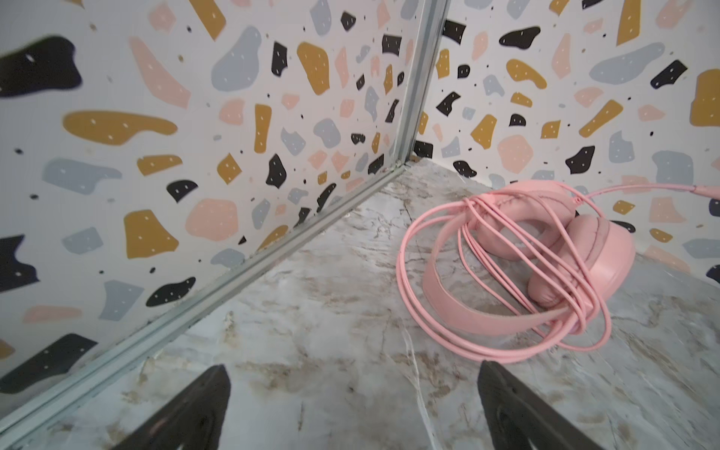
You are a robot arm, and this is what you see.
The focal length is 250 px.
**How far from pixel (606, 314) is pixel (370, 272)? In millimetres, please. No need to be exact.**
215 mm

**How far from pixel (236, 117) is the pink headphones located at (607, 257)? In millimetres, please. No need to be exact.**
367 mm

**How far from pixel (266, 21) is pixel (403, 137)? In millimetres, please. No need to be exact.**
345 mm

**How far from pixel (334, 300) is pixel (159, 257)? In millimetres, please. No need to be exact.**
183 mm

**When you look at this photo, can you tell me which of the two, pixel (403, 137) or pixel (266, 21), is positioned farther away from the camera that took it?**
Pixel (403, 137)

